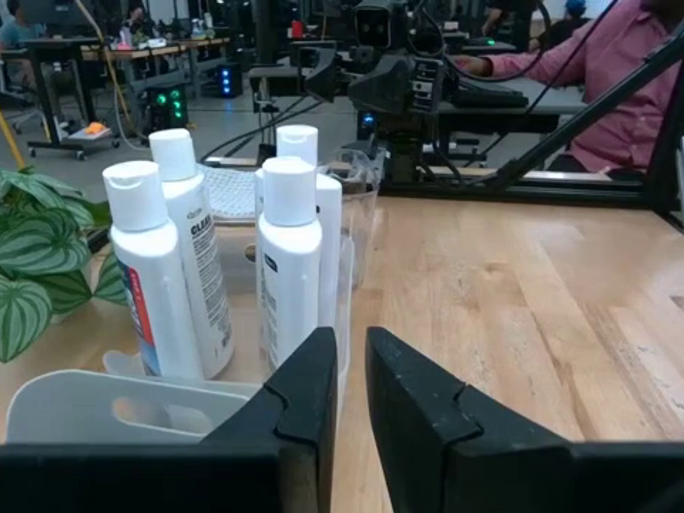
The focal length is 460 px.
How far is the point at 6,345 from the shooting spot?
0.312 meters

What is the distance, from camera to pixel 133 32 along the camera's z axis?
4.760 meters

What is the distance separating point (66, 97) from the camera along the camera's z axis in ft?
14.799

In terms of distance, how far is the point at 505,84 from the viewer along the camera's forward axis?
117.6cm

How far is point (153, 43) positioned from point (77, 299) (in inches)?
209.51

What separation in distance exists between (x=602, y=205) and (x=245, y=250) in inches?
21.80

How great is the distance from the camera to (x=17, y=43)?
3718mm

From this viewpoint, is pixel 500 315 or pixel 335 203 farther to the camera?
pixel 500 315

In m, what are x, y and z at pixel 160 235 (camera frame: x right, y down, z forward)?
(-0.091, -0.010, 0.225)

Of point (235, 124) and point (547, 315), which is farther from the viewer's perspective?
point (235, 124)

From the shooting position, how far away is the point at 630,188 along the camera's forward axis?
726mm

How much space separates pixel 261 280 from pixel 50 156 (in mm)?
4643

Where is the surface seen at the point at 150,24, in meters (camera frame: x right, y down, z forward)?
(-2.129, -2.573, 4.959)

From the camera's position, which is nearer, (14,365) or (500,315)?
(14,365)

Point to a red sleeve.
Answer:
[543,63]

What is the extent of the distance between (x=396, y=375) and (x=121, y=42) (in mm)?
5404

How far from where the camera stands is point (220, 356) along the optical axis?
13.92 inches

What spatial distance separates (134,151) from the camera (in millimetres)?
4130
